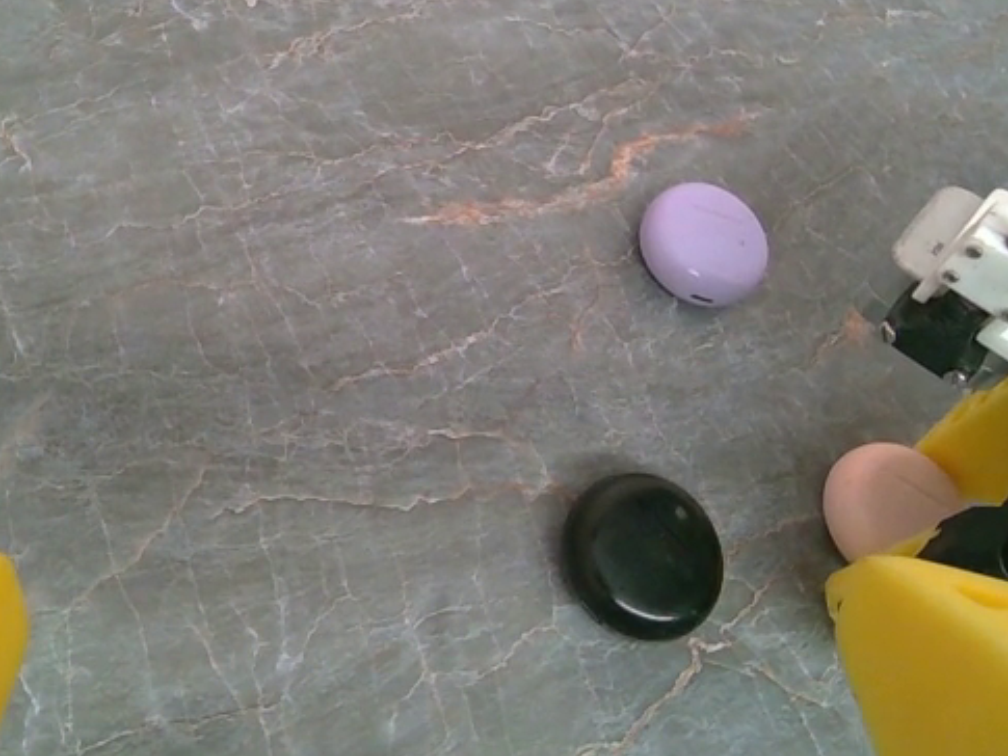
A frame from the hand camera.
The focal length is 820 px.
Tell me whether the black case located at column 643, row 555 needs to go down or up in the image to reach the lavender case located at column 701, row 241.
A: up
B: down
A
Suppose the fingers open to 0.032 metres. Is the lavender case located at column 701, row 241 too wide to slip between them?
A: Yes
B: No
A
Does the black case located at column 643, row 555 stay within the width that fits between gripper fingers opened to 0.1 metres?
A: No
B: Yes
B
